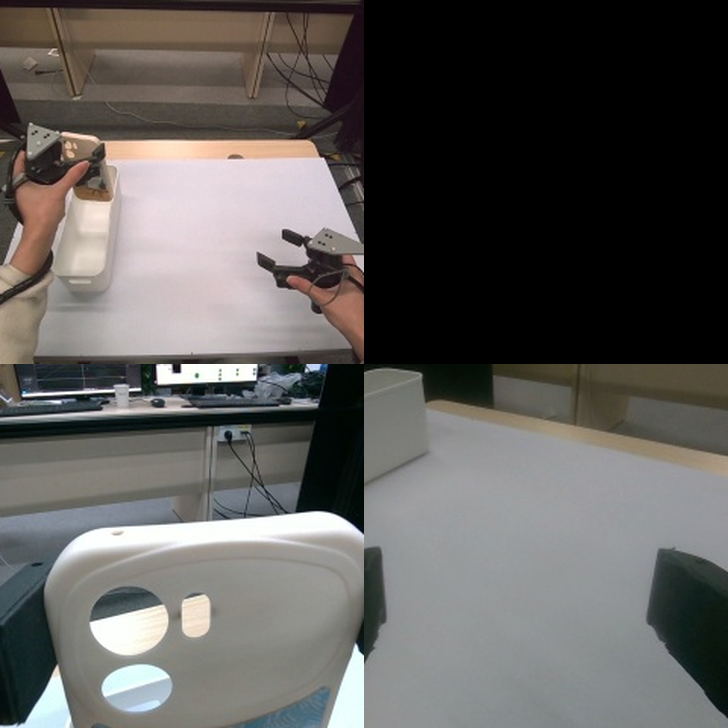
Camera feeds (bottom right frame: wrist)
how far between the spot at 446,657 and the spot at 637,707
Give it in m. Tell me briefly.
As the crow flies, the spot at 446,657 to the spot at 637,707 is 0.112 m.

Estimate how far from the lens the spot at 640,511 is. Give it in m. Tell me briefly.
The spot at 640,511 has a depth from the camera of 0.345 m.

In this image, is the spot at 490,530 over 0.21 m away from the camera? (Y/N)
Y

